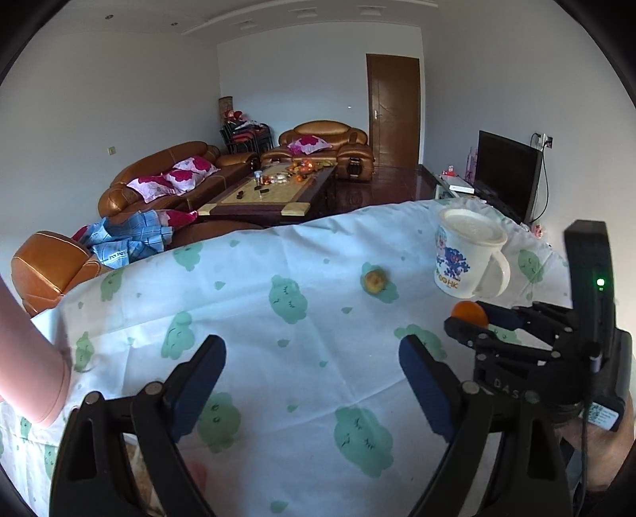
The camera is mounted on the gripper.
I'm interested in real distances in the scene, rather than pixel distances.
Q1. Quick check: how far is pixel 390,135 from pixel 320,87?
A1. roughly 4.7 ft

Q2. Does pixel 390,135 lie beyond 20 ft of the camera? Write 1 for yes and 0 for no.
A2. 0

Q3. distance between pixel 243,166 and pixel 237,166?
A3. roughly 0.3 ft

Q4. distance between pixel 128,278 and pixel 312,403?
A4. roughly 0.9 ft

